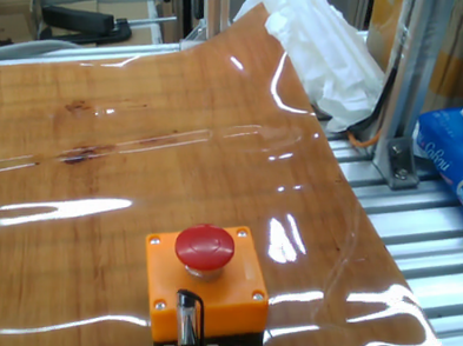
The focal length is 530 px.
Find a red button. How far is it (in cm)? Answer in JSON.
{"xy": [203, 241], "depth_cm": 34.9}
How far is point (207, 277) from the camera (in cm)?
34.7
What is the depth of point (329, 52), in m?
0.607
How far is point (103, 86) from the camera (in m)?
0.672
